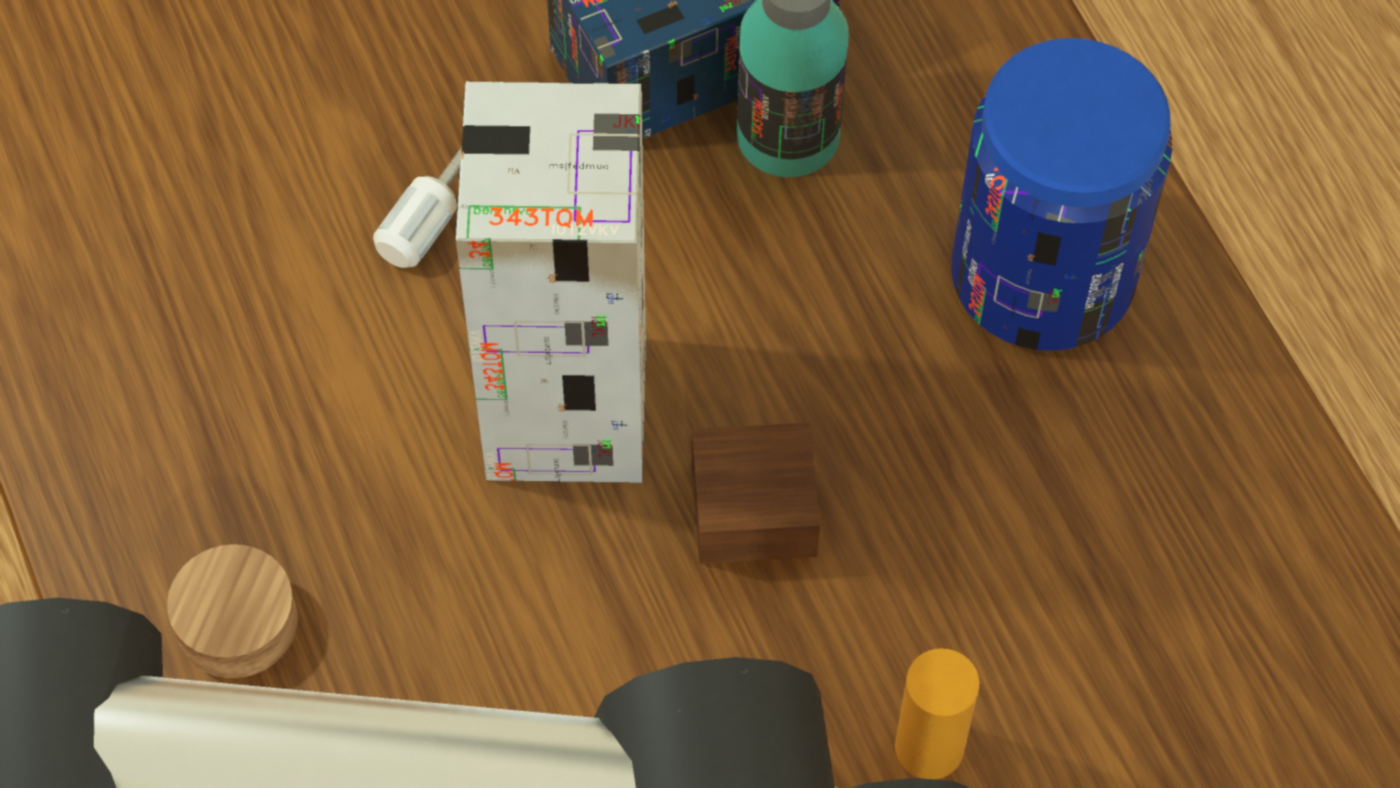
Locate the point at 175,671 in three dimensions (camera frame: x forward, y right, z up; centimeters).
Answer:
(121.0, -22.0, -11.7)

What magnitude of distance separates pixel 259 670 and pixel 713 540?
0.650 feet

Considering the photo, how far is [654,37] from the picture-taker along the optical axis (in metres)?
1.285

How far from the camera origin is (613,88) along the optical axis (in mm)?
1114

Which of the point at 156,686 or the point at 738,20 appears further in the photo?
the point at 738,20

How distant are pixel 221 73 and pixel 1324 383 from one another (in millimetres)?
1182

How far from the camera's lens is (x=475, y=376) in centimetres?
117.3

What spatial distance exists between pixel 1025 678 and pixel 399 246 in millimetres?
337

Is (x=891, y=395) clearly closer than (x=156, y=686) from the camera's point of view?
No

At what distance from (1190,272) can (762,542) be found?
245mm

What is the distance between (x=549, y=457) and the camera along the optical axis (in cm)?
123.4

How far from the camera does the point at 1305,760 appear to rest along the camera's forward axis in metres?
1.194

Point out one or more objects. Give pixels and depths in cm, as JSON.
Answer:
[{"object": "cylinder", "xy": [936, 713], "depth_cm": 113.0}]

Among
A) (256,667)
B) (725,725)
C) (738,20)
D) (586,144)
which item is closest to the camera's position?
(725,725)

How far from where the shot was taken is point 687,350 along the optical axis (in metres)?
1.287

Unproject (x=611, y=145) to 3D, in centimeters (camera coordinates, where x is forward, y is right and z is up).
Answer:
(110.1, -3.4, 9.5)

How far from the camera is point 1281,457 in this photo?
1263 mm

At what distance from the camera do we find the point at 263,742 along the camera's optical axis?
2.804 ft
